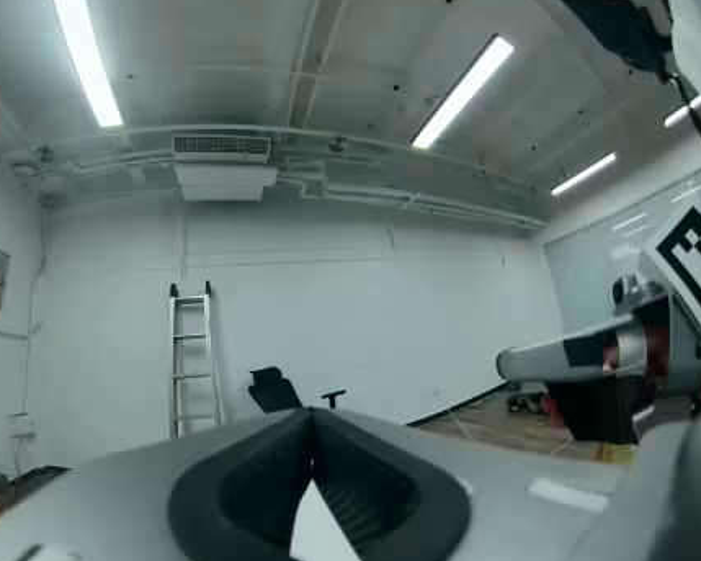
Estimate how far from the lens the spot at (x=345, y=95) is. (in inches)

It's about 84.0in away.

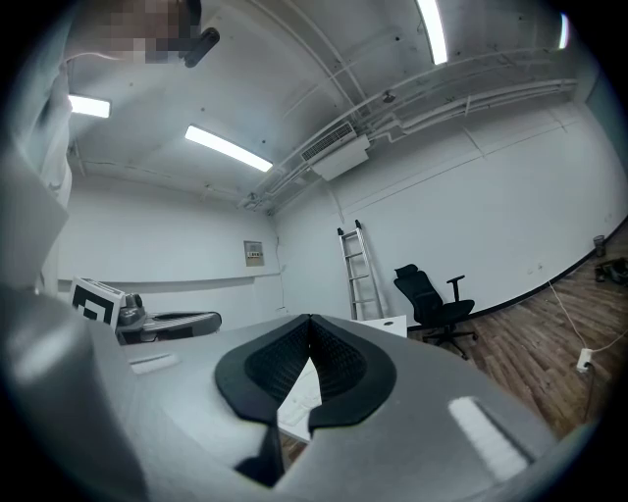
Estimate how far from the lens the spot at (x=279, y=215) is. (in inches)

It's about 129.8in away.

